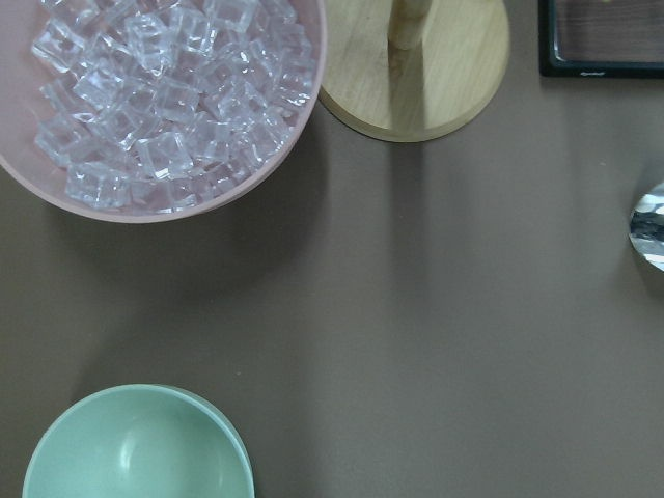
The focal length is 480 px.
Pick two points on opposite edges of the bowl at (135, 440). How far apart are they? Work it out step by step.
Actual size: about 12.5 cm
Edges: (39, 441), (241, 441)
Size in the image = 241 - 39 = 202 px
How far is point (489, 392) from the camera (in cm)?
33.8
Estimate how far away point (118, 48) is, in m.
0.305
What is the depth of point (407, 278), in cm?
34.4
